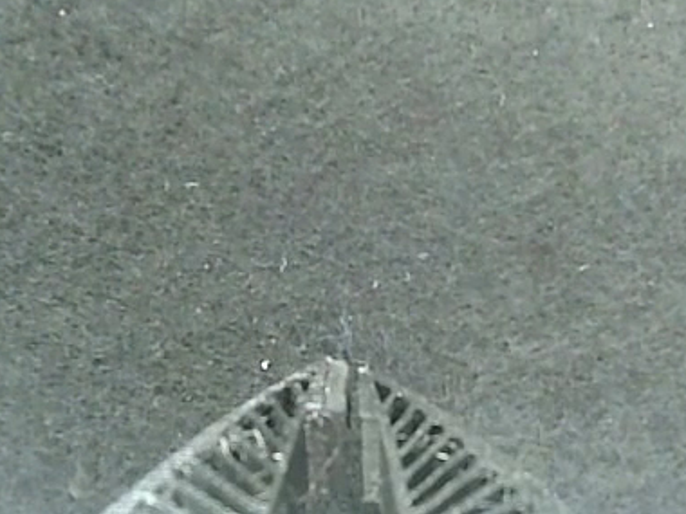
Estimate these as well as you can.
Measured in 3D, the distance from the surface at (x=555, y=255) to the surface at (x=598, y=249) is 0.3 in.
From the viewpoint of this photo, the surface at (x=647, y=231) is 5.2 in away.
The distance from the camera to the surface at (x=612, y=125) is 5.3 in.
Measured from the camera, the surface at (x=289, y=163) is 5.6 in away.
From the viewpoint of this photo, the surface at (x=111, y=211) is 5.7 in away.
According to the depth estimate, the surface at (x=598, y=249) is 5.2 in from the camera.
